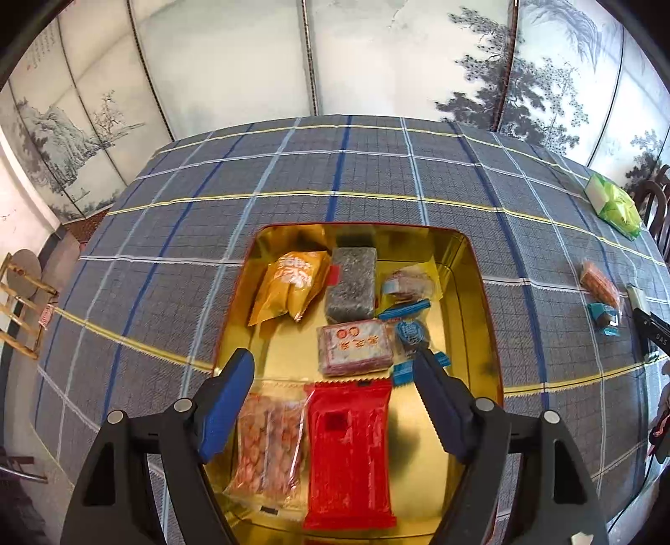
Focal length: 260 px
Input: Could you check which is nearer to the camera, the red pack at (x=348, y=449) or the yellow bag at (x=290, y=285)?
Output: the red pack
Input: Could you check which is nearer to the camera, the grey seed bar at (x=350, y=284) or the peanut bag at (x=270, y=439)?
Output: the peanut bag
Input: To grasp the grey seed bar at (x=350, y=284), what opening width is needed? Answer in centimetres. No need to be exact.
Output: about 3 centimetres
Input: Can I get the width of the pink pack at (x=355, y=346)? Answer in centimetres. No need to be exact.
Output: about 5 centimetres
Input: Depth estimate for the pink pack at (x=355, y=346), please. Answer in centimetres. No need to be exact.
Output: about 17 centimetres
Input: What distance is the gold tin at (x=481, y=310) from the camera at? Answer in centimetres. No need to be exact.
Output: about 16 centimetres
